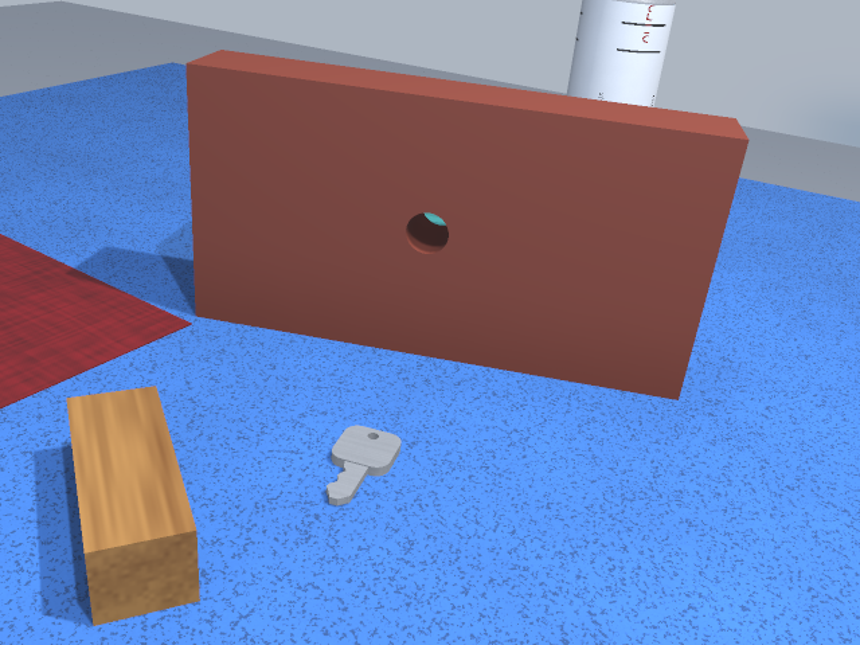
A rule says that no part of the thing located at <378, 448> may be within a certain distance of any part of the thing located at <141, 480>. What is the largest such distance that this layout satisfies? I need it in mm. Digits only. 45
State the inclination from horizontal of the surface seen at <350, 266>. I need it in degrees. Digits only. 90
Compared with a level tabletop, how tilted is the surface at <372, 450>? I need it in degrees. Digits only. 0
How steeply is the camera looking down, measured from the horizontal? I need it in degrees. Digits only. 27
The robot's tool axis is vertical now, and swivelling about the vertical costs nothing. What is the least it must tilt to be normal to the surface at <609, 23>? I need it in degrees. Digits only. 90
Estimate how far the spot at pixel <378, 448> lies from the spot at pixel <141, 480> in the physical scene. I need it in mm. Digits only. 85
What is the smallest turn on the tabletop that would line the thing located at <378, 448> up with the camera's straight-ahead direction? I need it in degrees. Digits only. 14
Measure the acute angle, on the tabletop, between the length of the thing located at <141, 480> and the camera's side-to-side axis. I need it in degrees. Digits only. 66
